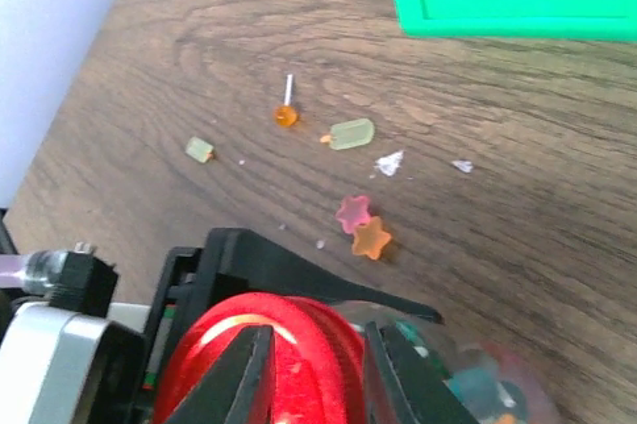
To line up with the orange star seen at (371, 238), the gripper should sidestep right.
For the pink star seen at (354, 215) to line up with the gripper, a person would need to move it in this view to the left.
toward the orange star seen at (371, 238), the camera-relative depth direction for the red lid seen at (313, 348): farther
For the pink star seen at (354, 215) versus the red lid in the camera frame, the vertical direction is up.
toward the red lid, the camera-relative depth direction for the pink star seen at (354, 215): closer
